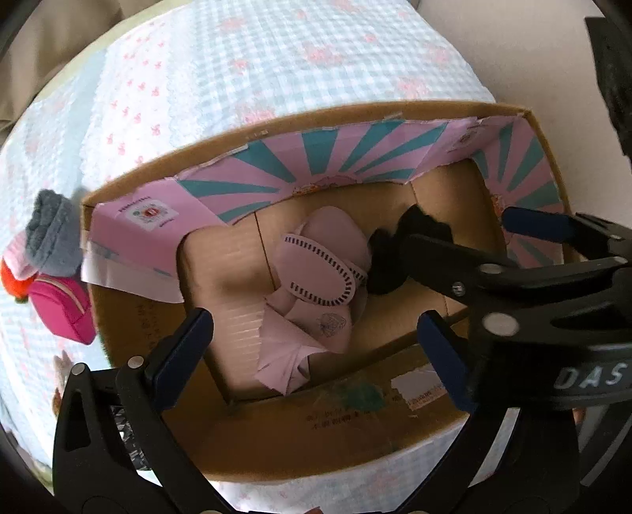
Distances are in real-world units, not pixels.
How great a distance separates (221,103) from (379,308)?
0.656 feet

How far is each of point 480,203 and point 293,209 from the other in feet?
0.526

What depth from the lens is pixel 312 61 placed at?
17.0cm

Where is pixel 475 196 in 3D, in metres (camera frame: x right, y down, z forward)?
(0.140, -0.044, 0.175)

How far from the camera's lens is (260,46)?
0.571 feet

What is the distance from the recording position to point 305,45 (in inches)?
6.89

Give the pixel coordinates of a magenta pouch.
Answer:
[63, 308]

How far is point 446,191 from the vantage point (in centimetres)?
17.4

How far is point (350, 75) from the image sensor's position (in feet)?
0.553

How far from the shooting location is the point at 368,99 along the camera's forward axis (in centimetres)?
16.4

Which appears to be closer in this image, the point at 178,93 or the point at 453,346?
the point at 453,346

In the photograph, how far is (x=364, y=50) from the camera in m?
0.176

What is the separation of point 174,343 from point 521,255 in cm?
22.3

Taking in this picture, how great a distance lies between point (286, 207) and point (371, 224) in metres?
0.061

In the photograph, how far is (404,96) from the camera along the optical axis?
167 mm

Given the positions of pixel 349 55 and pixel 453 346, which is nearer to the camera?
pixel 453 346

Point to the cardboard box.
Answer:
(316, 439)

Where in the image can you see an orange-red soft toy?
(16, 281)

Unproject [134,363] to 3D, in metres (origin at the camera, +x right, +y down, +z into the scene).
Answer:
(-0.064, 0.041, 0.061)

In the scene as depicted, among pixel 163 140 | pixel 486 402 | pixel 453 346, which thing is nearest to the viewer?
pixel 486 402
